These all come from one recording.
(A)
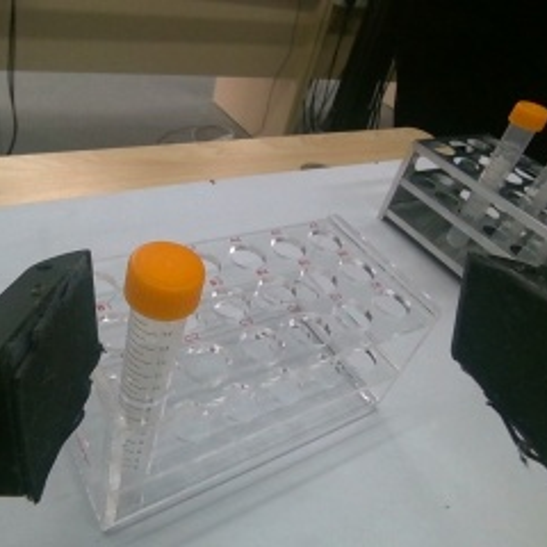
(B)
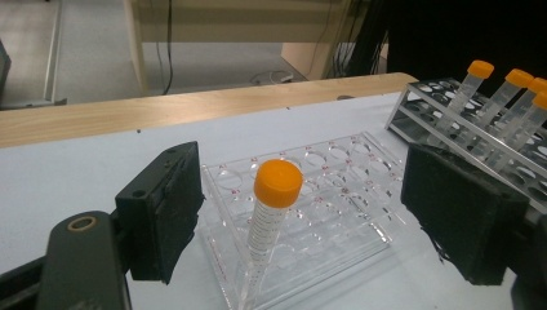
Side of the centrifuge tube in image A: right.
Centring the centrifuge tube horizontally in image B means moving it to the left.
